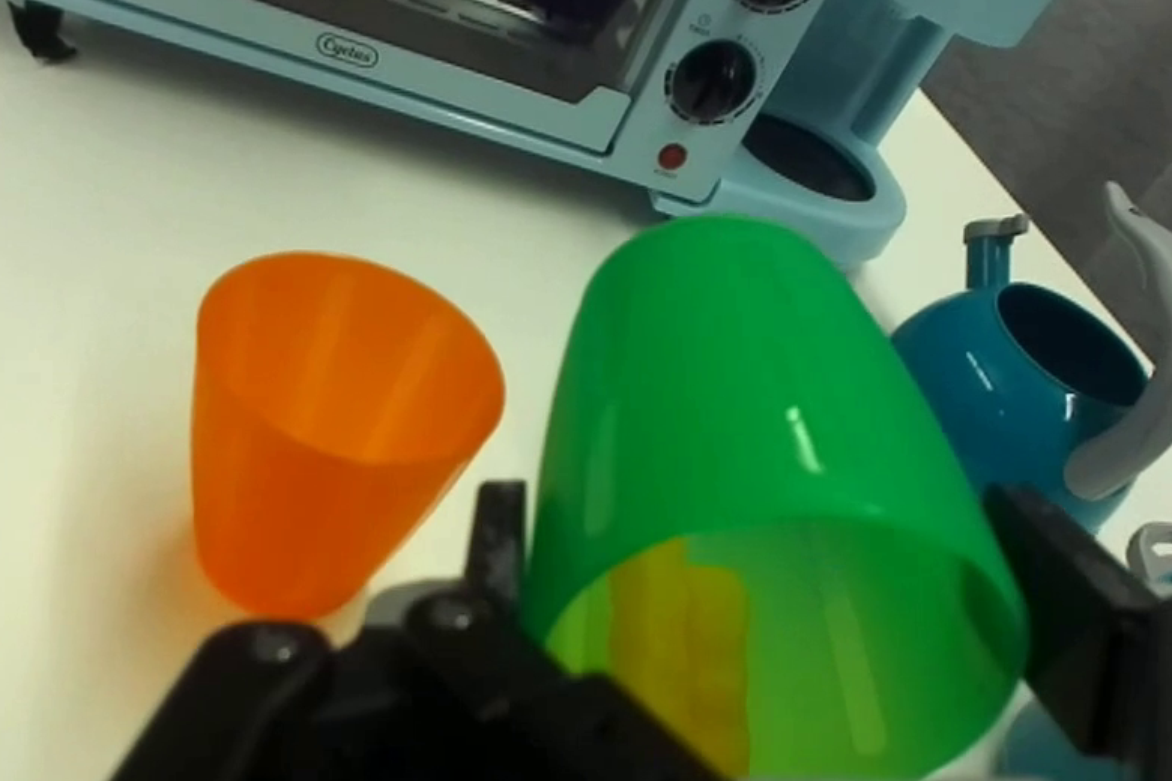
**Question:** With the camera held level facing north, which way from centre lies the cup, east or west?
**Answer:** West

**Question:** Assuming x increases rightward, does the cup have a larger x-coordinate than the image's centre pixel?
**Answer:** No

